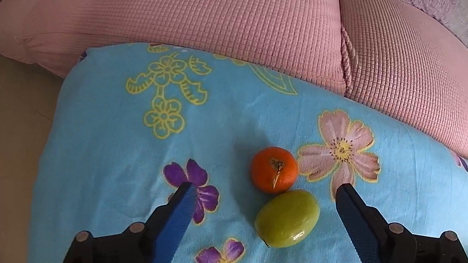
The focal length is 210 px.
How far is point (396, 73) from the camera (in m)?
0.27
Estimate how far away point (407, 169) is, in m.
0.19
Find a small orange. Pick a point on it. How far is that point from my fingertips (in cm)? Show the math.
Where the fingertips would meet: at (265, 182), depth ≈ 13.1 cm
Small orange: at (274, 167), depth ≈ 14.6 cm
Forward = object depth − fingertip depth = 14.6 − 13.1 = 1.5 cm
Right of the fingertips ≈ 0.6 cm
Down from the fingertips ≈ -0.6 cm
Distance = √(forward² + right² + down²) = √(1.5² + 0.6² + (-0.6)²) = 1.7 cm
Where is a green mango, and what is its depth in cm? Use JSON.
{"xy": [289, 217], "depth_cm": 13.3}
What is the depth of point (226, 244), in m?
0.14
